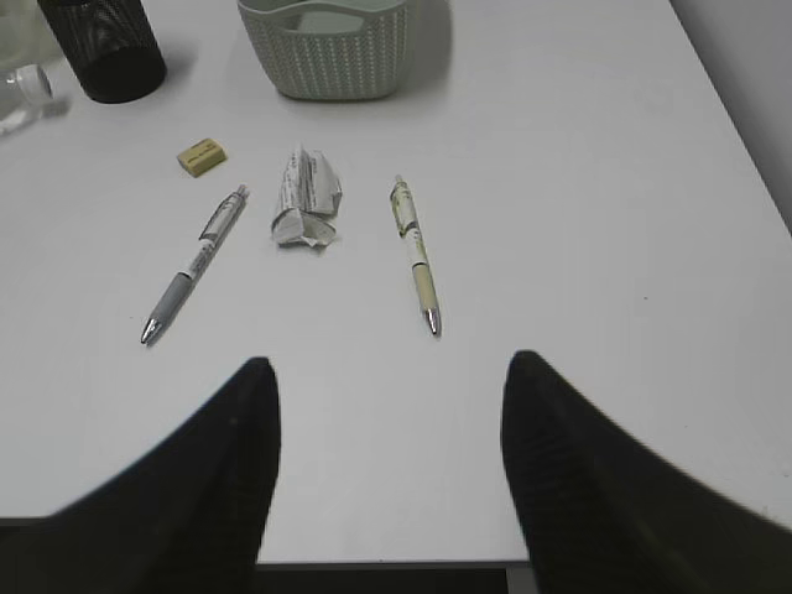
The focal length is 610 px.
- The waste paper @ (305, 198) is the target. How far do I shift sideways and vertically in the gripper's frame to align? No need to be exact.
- 6 centimetres left, 6 centimetres down
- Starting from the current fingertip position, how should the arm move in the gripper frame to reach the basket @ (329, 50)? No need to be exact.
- 4 centimetres left, 3 centimetres up, 42 centimetres forward
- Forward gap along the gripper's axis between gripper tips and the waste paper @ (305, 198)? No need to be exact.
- 32 centimetres
